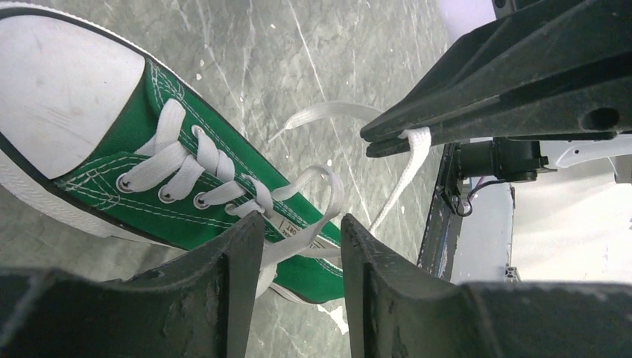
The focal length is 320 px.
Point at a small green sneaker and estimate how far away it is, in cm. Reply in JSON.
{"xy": [126, 159], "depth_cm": 13.4}
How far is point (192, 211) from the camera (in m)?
0.160
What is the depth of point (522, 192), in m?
1.239
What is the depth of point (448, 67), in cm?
14.7
